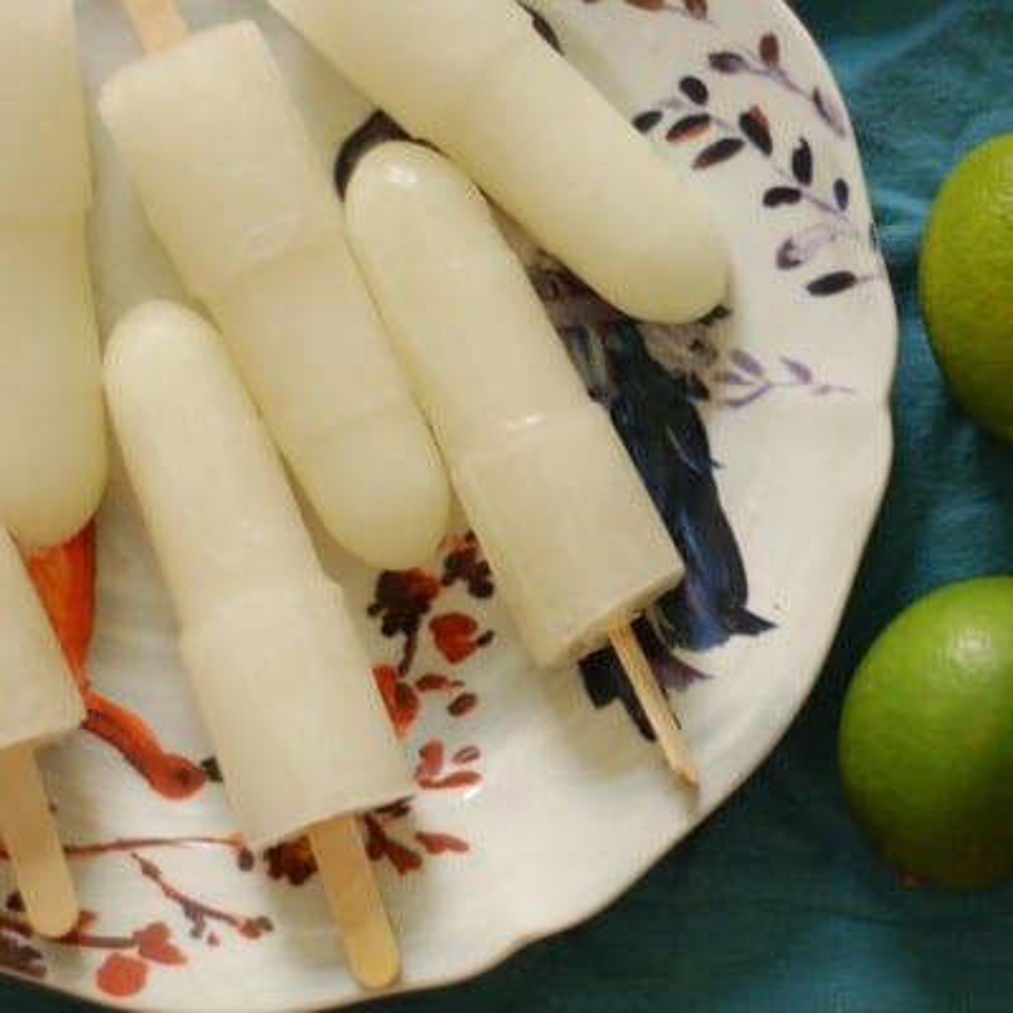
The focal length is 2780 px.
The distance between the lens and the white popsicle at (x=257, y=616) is 19.5 in.
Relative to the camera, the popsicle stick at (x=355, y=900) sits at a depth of 20.0 in.
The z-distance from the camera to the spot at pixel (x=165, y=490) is 19.6 in.
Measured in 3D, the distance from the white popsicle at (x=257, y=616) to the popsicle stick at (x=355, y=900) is 2.2 in.
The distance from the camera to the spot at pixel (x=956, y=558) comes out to 21.2 in.
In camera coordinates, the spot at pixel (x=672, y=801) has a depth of 20.4 in.
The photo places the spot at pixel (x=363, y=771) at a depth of 19.6 in.
